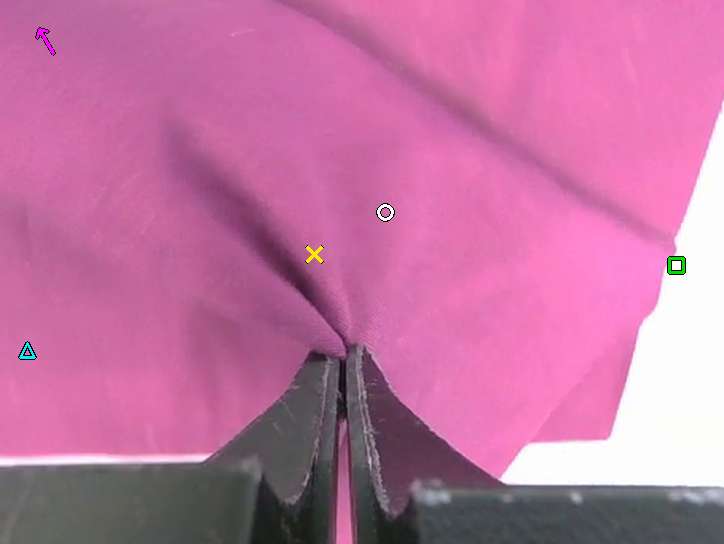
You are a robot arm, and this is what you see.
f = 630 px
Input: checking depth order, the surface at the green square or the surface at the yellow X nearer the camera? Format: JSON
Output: {"estimate": "surface at the yellow X"}
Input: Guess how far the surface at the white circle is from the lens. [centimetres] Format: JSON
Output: {"estimate_cm": 23.2}
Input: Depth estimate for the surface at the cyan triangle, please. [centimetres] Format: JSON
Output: {"estimate_cm": 24.4}
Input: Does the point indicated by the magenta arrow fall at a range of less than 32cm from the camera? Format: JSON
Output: {"estimate": true}
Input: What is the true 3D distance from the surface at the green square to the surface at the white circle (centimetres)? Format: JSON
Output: {"estimate_cm": 14.5}
